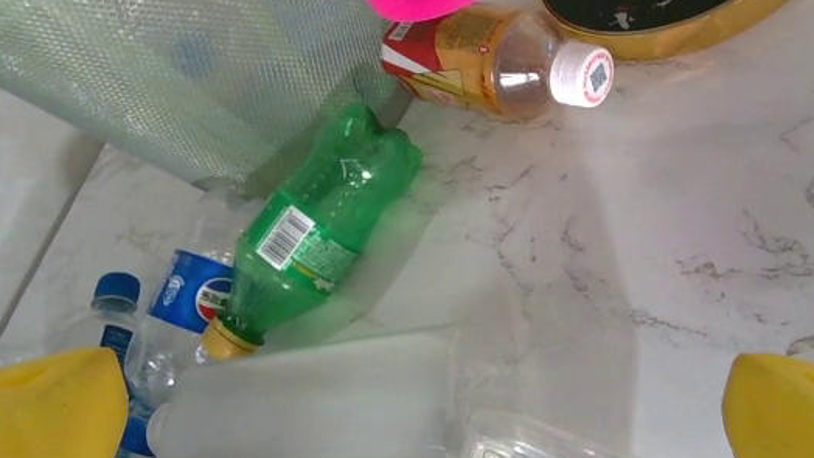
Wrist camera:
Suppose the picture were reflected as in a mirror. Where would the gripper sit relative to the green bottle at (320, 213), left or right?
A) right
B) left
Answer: B
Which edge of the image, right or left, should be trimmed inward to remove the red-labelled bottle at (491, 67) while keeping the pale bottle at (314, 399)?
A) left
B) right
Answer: B
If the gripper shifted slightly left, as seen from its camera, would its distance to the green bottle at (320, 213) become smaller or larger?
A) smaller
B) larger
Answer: A
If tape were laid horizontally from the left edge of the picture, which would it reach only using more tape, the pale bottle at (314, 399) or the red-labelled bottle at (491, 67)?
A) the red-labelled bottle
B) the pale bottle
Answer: A
